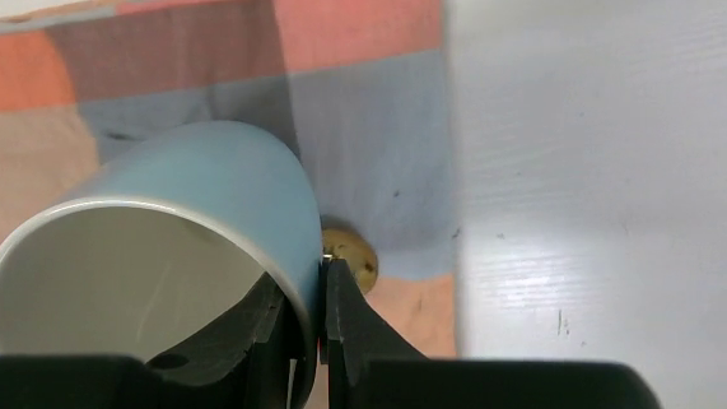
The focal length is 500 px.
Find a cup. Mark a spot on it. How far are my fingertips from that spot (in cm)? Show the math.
Where the fingertips would meet: at (311, 269), depth ≈ 14.9 cm
Cup: at (150, 250), depth ≈ 18.3 cm
Ahead = object depth − fingertip depth = 18.3 − 14.9 = 3.4 cm
Right of the fingertips ≈ -6.0 cm
Down from the fingertips ≈ -0.3 cm
Total distance = √(ahead² + right² + down²) = √(3.4² + (-6.0)² + (-0.3)²) = 6.9 cm
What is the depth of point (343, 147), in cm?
22.8
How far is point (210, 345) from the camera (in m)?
0.083
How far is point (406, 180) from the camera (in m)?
0.229
